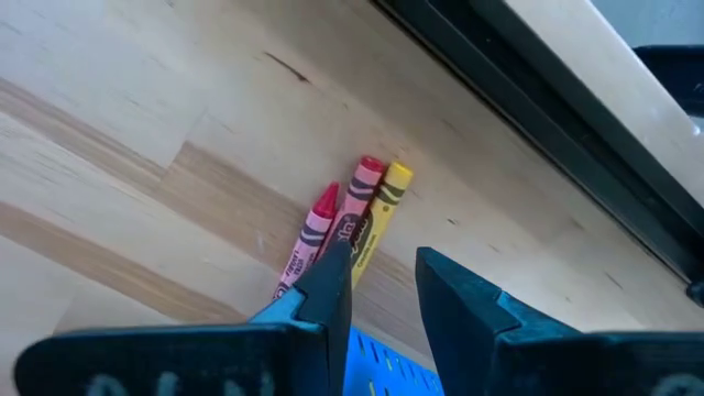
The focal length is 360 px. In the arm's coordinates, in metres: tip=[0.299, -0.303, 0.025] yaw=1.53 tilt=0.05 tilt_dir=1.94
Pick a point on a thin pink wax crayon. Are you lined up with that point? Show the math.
Thin pink wax crayon: at (311, 237)
Where the gripper would land: (385, 229)
Gap right in the picture ≈ -0.027 m
Gap up in the picture ≈ -0.003 m
Picture right, in the arm's axes = (cos(yaw), sin(yaw)) = (cos(1.53), sin(1.53)) = (0.041, 0.999)
Picture up, in the arm's axes = (-sin(yaw), cos(yaw)) = (-0.999, 0.041)
Move = gap right × picture right + gap up × picture up = -0.027 × (0.041, 0.999) + (-0.003) × (-0.999, 0.041) = (0.002, -0.027) m
Goal = tip + move = (0.299, -0.303) + (0.002, -0.027) = (0.301, -0.330) m
Distance to move = √(0.002² + (-0.027)²) = 0.027 m
Lined up (within 0.02 m)? 0.027 ≥ 0.02, so no
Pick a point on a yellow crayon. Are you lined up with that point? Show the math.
Yellow crayon: at (399, 175)
Where the gripper would land: (385, 229)
Gap right in the picture ≈ 0.004 m
Gap up in the picture ≈ 0.020 m
Picture right, in the arm's axes = (cos(yaw), sin(yaw)) = (cos(1.53), sin(1.53)) = (0.041, 0.999)
Picture up, in the arm's axes = (-sin(yaw), cos(yaw)) = (-0.999, 0.041)
Move = gap right × picture right + gap up × picture up = 0.004 × (0.041, 0.999) + 0.020 × (-0.999, 0.041) = (-0.020, 0.005) m
Goal = tip + move = (0.299, -0.303) + (-0.020, 0.005) = (0.279, -0.298) m
Distance to move = √((-0.020)² + 0.005²) = 0.021 m
Lined up (within 0.02 m)? 0.021 ≥ 0.02, so no
